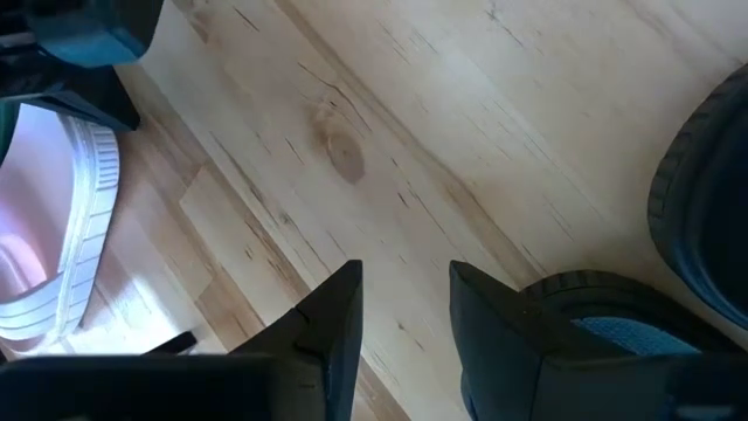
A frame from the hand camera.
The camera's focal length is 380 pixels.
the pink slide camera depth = 251 mm.
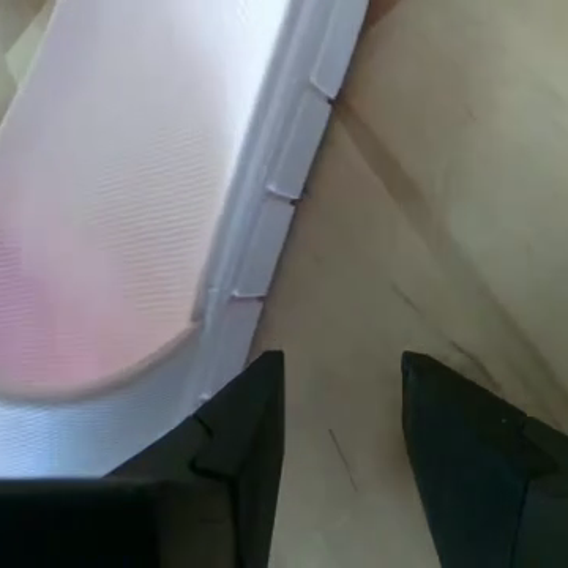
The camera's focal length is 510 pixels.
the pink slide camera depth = 143 mm.
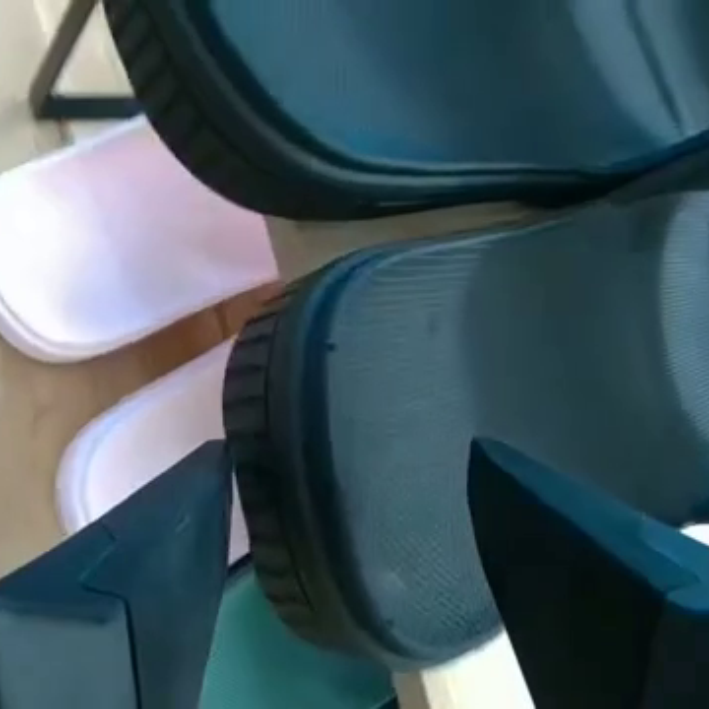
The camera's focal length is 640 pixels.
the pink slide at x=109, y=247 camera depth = 254 mm.
